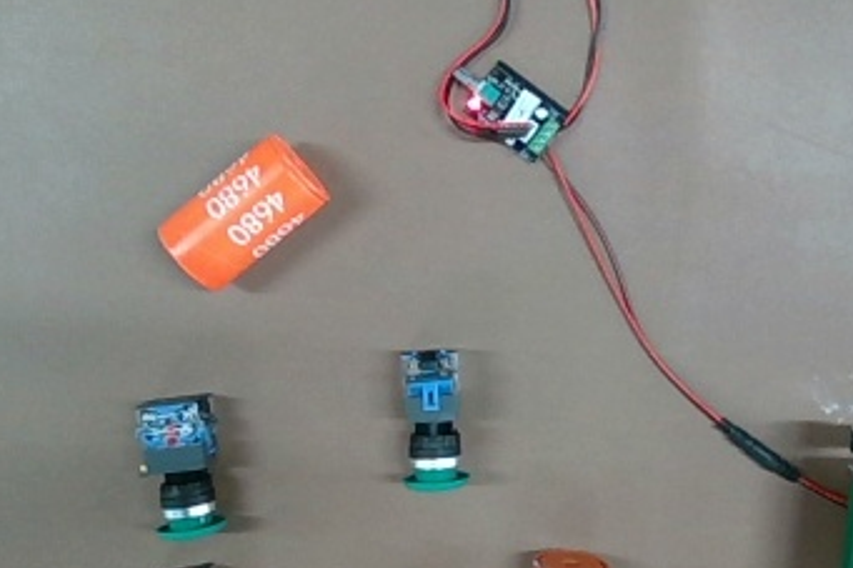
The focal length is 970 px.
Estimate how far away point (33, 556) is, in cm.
56.4
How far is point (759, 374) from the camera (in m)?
0.581
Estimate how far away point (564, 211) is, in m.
0.559
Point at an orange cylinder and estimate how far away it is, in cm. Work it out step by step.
Location: (261, 201)
Opposite edges: (181, 264), (305, 162)
Size in pixels = √((305 - 181)² + (264 - 162)²) = 161 px
True size ≈ 8.4 cm
Depth = focal length × true size / size in pixels = 970 × 8.4 / 161 = 50.6 cm
